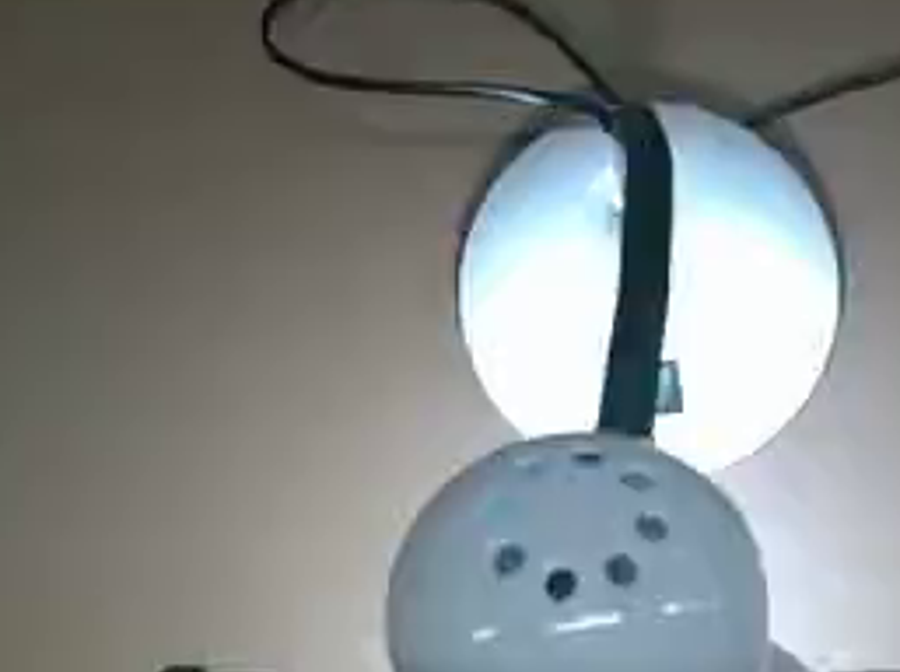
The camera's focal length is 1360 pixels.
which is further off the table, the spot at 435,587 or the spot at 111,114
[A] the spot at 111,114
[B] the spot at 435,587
[B] the spot at 435,587
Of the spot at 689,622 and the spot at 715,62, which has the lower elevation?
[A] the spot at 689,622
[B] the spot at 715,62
[B] the spot at 715,62
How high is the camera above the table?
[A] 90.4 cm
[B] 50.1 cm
[B] 50.1 cm
